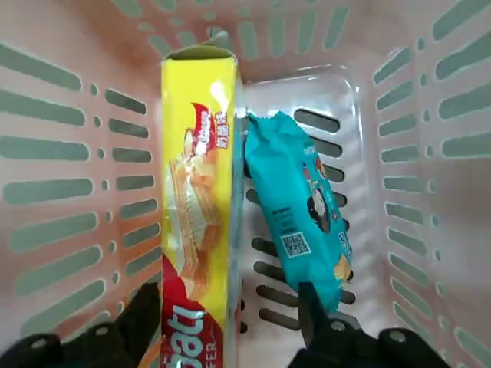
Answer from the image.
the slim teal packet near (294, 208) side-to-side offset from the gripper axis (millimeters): right by 36
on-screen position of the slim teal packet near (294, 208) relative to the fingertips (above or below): above
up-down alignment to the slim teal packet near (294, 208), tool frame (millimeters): up by 39
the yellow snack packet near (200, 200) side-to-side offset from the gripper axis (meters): left by 0.01
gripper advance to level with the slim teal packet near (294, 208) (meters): 0.02
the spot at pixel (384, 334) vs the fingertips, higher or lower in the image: lower
